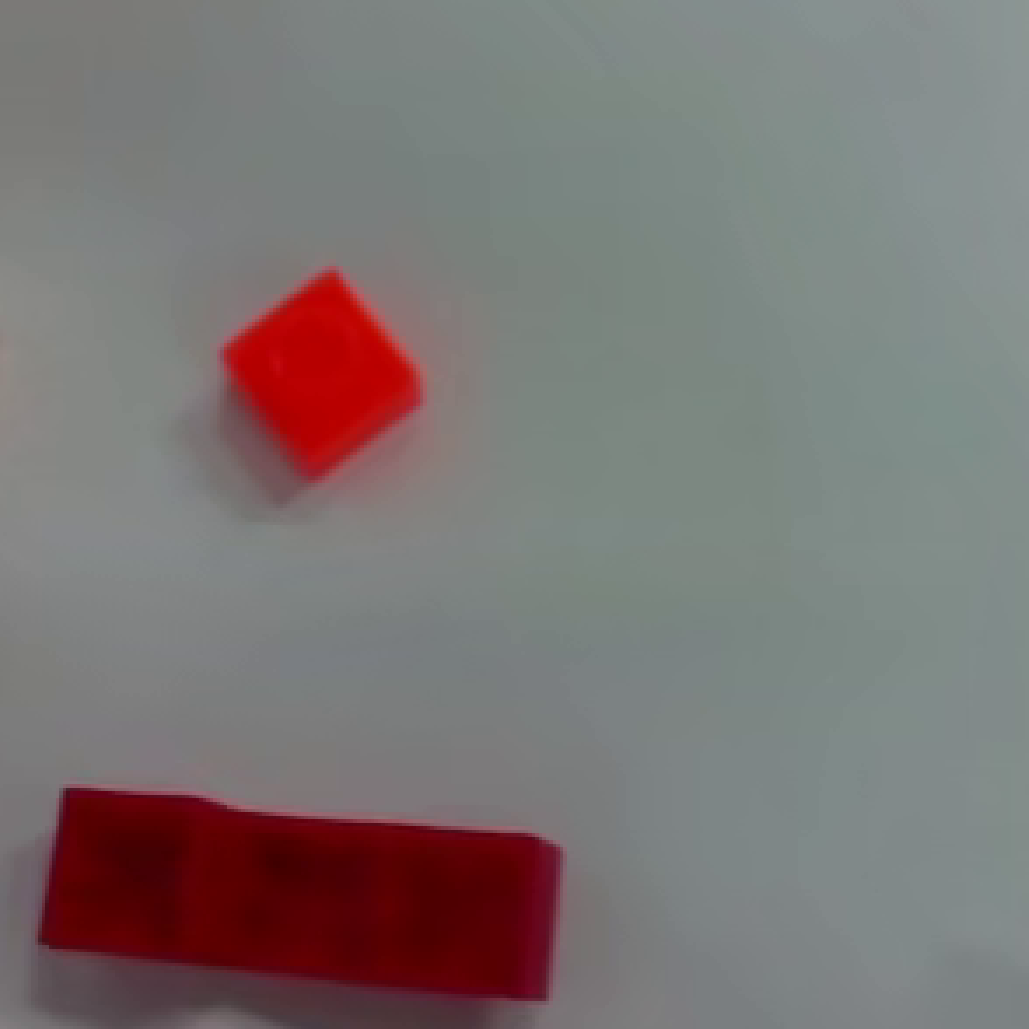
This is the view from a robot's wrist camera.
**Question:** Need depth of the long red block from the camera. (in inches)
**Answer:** 8.2 inches

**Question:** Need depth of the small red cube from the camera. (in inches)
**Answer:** 8.8 inches

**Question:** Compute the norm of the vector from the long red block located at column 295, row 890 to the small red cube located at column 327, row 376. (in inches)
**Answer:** 2.1 inches

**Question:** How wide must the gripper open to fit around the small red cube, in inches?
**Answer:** 0.6 inches

